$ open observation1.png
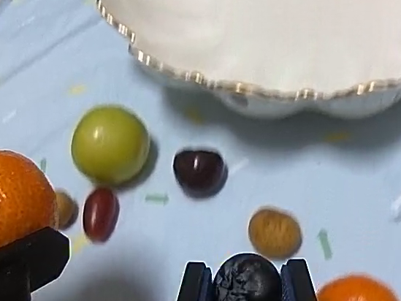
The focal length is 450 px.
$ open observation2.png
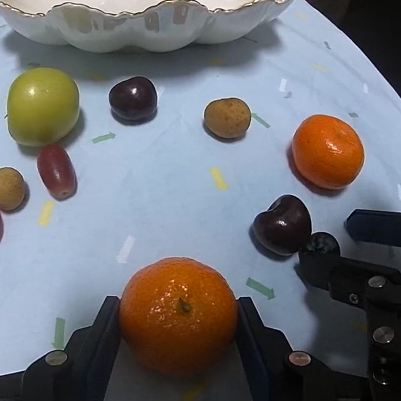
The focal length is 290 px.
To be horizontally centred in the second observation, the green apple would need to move right.
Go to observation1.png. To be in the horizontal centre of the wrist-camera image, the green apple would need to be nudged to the right.
